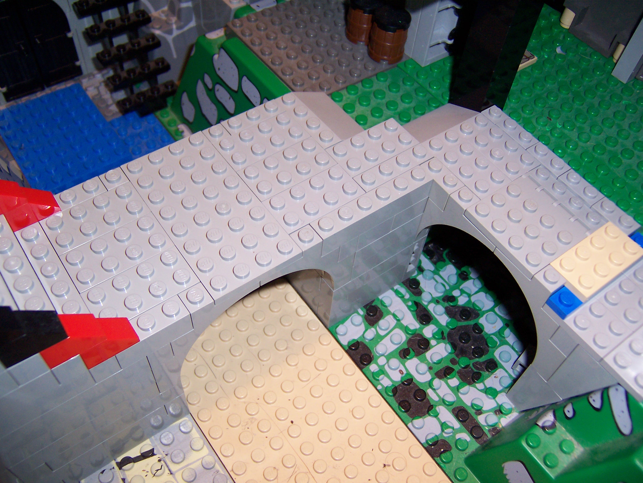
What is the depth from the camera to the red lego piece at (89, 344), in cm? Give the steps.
Edge pixels: (40, 353), (139, 338)
Physical size parallel to the image plane ~ 2.6 cm
Size in the image = sqrt((139 - 40)**2 + (353 - 338)**2) = 100 px
Focal length ~ 610 px
Distance from the camera = focal length * physical size / size in the image = 610 * 2.6 / 100 = 15.9 cm
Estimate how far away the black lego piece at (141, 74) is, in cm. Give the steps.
Edge pixels: (106, 85), (168, 63)
Physical size parallel to the image plane ~ 3.3 cm
Size in the image = sqrt((168 - 106)**2 + (85 - 63)**2) = 66 px
Distance from the camera = focal length * physical size / size in the image = 610 * 3.3 / 66 = 30.5 cm
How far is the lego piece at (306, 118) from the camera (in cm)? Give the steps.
Edge pixels: (280, 97), (334, 142)
Physical size parallel to the image plane ~ 2.6 cm
Size in the image = sqrt((334 - 280)**2 + (142 - 97)**2) = 70 px
Distance from the camera = focal length * physical size / size in the image = 610 * 2.6 / 70 = 22.7 cm
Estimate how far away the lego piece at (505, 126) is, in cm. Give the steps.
Edge pixels: (487, 109), (532, 144)
Physical size parallel to the image plane ~ 2.2 cm
Size in the image = sqrt((532 - 487)**2 + (144 - 109)**2) = 57 px
Distance from the camera = focal length * physical size / size in the image = 610 * 2.2 / 57 = 23.5 cm
